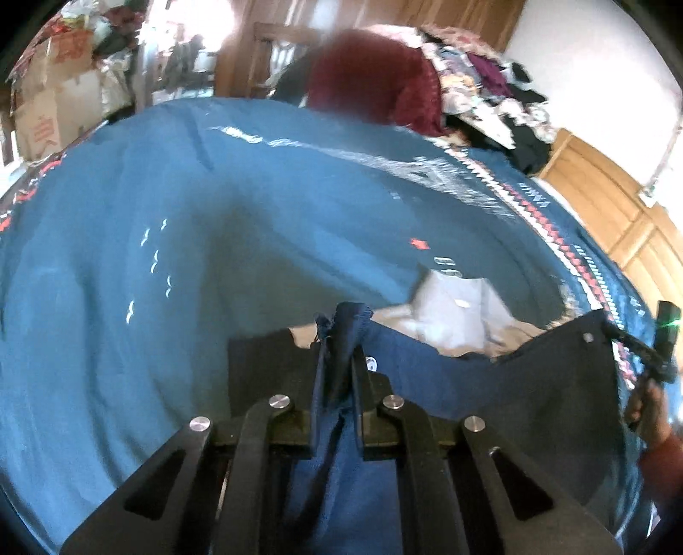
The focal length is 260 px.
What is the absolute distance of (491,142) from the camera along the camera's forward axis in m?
0.925

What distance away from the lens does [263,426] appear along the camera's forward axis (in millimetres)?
66

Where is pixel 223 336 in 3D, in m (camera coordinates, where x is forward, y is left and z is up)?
(0.181, 0.088, -0.034)

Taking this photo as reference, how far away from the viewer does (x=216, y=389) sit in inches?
6.16

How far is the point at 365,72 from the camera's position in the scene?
32.25 inches

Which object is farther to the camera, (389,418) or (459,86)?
(459,86)

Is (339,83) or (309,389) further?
(339,83)

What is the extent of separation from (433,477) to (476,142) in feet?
4.312

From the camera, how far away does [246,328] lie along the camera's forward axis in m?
0.188

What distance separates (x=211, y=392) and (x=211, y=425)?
0.105m

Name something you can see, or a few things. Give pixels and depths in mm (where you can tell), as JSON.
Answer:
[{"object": "dark navy garment", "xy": [534, 384]}, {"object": "blue bedspread", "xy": [127, 257]}, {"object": "dark red garment", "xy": [376, 80], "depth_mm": 842}]

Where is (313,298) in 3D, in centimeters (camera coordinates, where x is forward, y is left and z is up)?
(22.2, 2.4, -0.7)

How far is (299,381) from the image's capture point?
0.300 feet

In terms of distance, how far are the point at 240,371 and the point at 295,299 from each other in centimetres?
7.6

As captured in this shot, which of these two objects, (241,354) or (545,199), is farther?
(545,199)

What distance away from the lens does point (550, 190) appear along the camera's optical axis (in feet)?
2.706

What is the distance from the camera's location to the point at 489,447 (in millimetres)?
55
